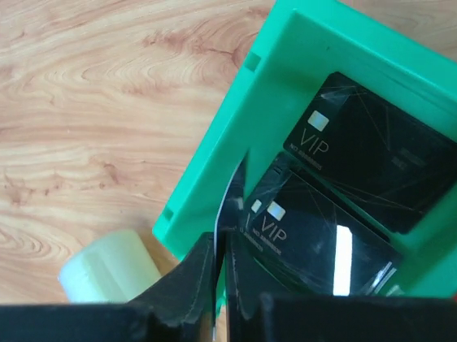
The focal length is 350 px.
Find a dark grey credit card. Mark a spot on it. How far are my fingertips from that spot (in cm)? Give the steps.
Where the fingertips would meet: at (206, 235), depth: about 14.9 cm
Dark grey credit card: at (387, 160), depth: about 19.4 cm
Forward = object depth - fingertip depth = 19.4 - 14.9 = 4.5 cm
Right of the fingertips: about 9.9 cm
Down from the fingertips: about -3.6 cm
Distance = sqrt(forward^2 + right^2 + down^2) = sqrt(4.5^2 + 9.9^2 + (-3.6)^2) = 11.5 cm
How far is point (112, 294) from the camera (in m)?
0.261
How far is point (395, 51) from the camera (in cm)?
12.5
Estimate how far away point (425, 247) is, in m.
0.185
